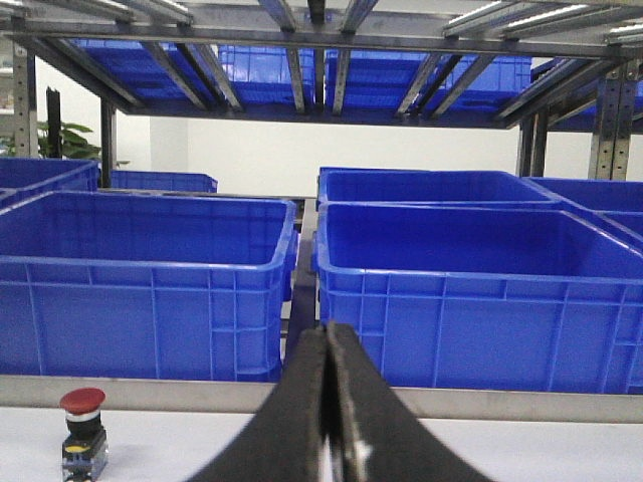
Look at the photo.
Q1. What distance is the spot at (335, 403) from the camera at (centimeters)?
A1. 9.2 cm

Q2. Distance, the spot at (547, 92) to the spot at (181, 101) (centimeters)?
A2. 154.7 cm

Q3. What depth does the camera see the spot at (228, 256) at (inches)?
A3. 33.9 in

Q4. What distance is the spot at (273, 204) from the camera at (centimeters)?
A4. 83.7 cm

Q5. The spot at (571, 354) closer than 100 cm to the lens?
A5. yes

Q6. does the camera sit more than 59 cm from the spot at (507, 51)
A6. yes

